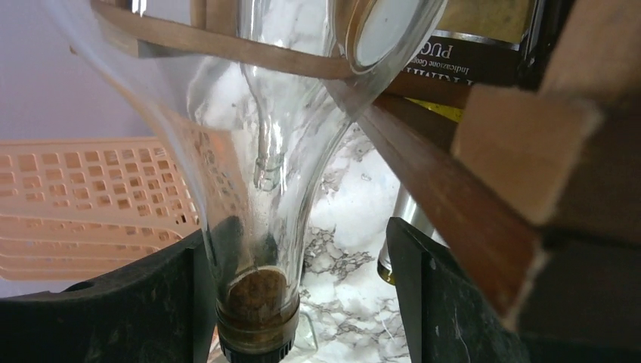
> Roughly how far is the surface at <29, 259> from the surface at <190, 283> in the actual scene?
22.0 in.
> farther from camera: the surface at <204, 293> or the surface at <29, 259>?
The surface at <29, 259>.
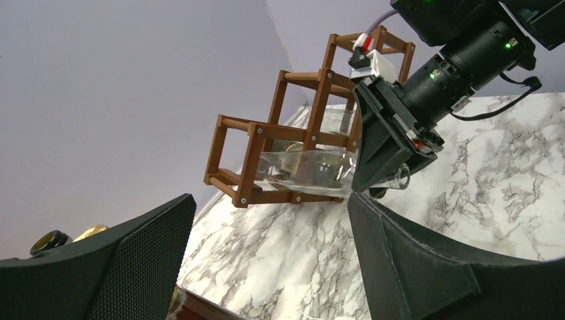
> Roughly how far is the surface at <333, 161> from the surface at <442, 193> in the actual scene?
9.0 in.
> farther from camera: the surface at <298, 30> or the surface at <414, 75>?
The surface at <298, 30>.
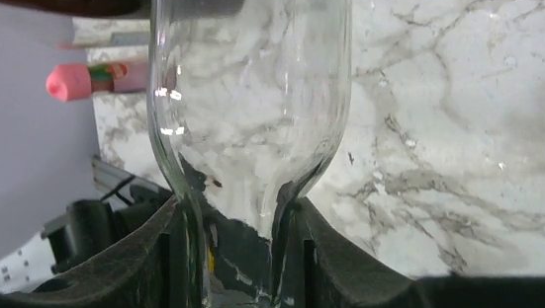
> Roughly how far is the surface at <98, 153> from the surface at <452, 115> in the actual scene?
28.1 in.
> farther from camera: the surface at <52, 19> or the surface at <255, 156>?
The surface at <52, 19>.
